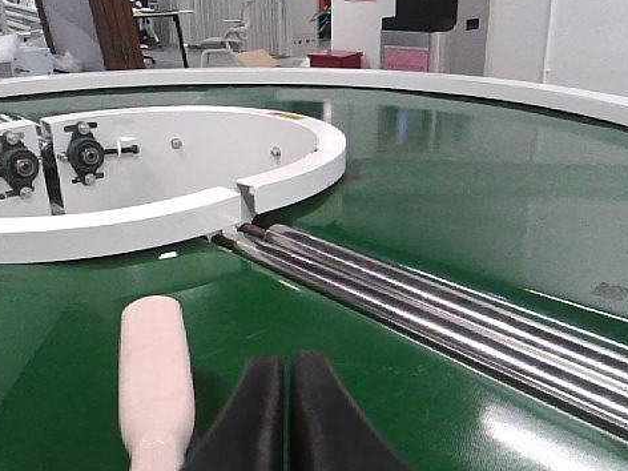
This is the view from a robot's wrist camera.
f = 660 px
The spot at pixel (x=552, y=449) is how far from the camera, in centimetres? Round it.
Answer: Roughly 37 centimetres from the viewpoint.
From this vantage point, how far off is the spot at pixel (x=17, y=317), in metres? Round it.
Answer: 0.52 metres, roughly.
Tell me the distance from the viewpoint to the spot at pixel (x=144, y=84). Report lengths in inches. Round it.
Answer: I'd say 66 inches.
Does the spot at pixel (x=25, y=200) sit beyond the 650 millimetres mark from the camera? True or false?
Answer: true
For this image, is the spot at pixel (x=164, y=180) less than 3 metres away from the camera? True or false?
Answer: true
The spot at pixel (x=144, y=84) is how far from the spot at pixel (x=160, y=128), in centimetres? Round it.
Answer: Roughly 58 centimetres in a straight line.
